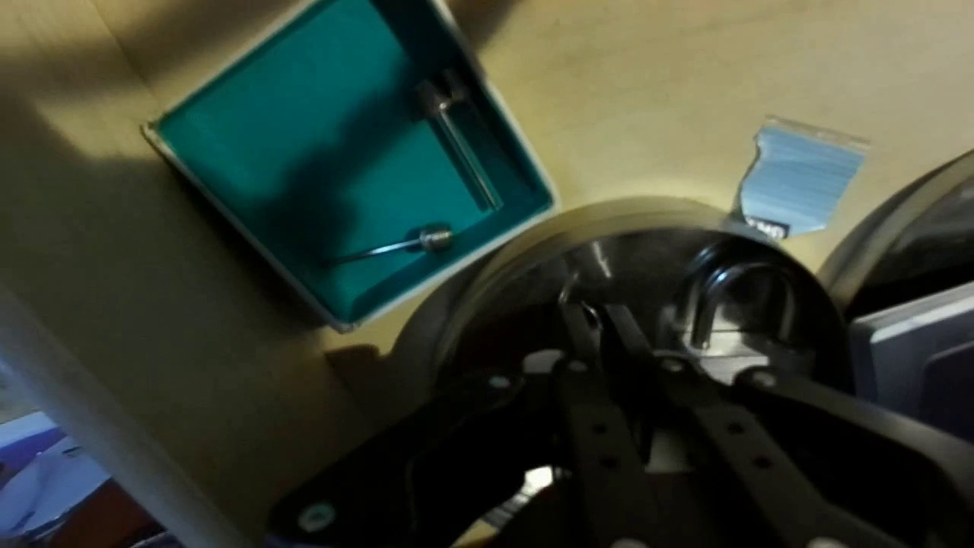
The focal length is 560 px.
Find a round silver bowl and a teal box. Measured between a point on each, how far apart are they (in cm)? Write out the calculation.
Round silver bowl: pixel (647, 207), depth ≈ 15.8 cm
Teal box: pixel (281, 114), depth ≈ 13.9 cm
Difference across the image ≈ 9.8 cm
Depth difference = 15.8 − 13.9 = 1.9 cm
Distance = √(difference across the image² + depth difference²) = √(9.8² + 1.9²) = 10.0 cm
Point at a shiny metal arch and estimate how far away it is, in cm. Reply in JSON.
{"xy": [705, 318], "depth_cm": 16.5}
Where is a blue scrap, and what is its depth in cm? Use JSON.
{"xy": [799, 179], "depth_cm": 15.8}
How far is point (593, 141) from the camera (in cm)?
15.1
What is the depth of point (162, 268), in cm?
12.0
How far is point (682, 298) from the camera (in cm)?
16.6
